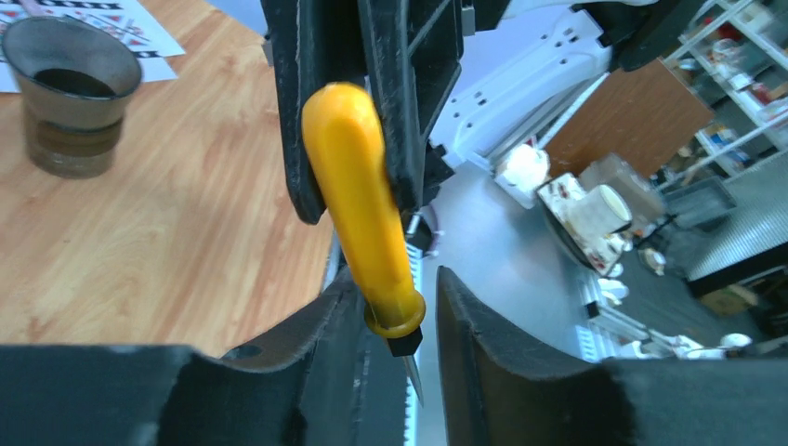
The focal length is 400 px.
Give the horizontal offset in the image from the fingertips to the screwdriver.

Left 1.0 cm.

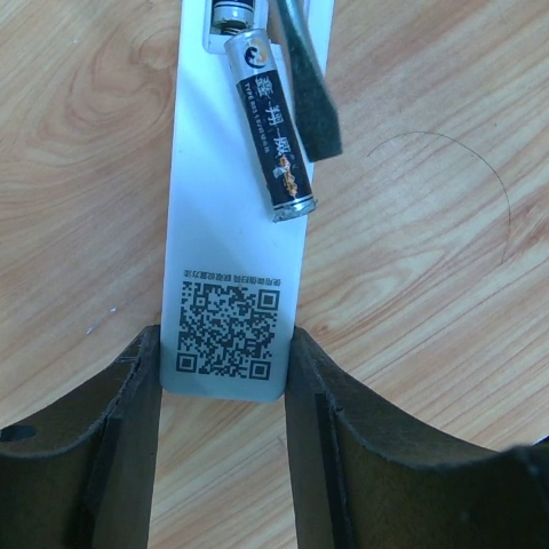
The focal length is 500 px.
Give the horizontal offset in the image from the fingertips to the dark battery at 249,45.

Right 0.6 cm.

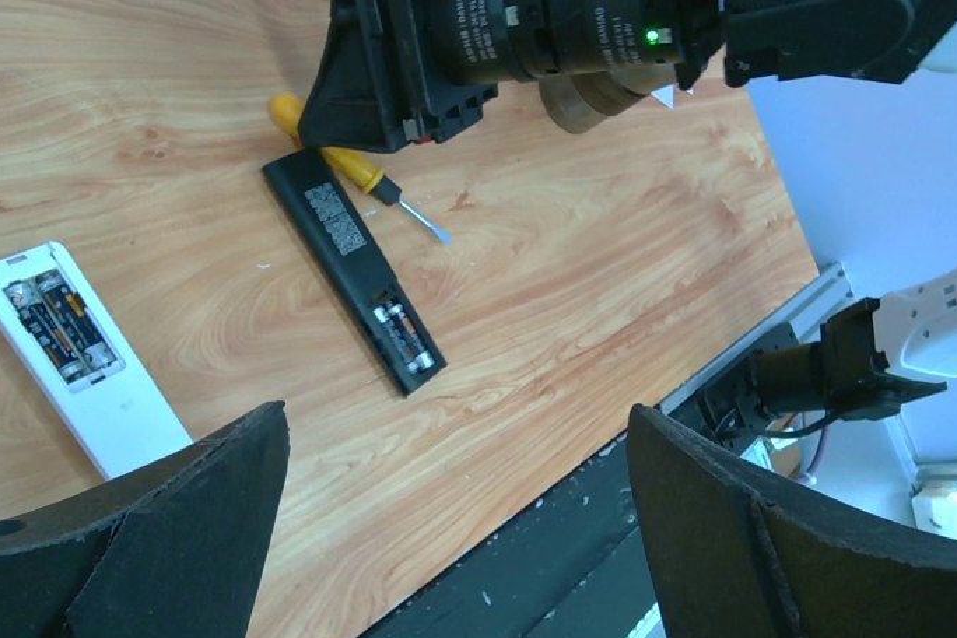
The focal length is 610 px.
Give the horizontal offset in the image from the fingertips to the white remote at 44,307.

Left 17.2 cm.

